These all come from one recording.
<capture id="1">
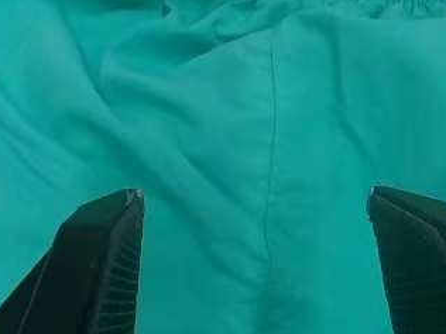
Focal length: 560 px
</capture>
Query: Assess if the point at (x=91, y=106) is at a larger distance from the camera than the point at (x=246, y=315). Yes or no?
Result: Yes
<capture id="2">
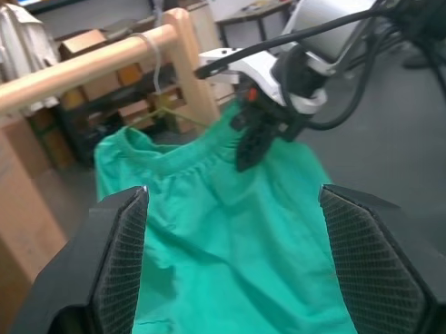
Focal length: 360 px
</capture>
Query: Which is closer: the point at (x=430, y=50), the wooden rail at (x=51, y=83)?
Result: point at (x=430, y=50)
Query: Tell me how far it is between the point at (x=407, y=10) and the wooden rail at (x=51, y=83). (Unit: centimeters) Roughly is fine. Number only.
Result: 35
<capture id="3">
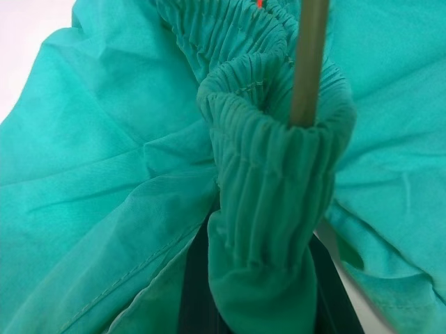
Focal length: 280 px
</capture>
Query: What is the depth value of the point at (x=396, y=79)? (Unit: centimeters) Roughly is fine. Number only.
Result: 10
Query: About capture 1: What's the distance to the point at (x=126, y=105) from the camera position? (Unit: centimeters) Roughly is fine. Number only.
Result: 20
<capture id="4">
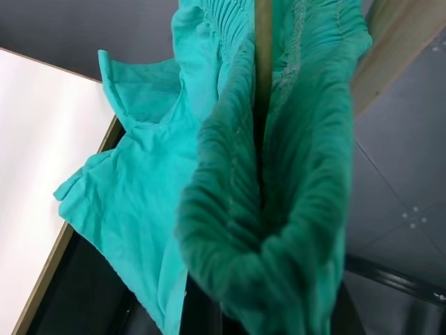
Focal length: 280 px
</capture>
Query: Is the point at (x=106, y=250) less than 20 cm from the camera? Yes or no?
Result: No
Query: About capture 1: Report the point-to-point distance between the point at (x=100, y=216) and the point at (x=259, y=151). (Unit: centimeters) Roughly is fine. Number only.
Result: 11
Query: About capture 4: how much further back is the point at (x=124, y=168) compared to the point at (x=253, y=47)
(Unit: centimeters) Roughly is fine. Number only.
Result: 20
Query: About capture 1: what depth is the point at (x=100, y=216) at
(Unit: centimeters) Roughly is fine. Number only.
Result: 8
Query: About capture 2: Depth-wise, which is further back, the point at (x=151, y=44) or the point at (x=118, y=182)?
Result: point at (x=151, y=44)
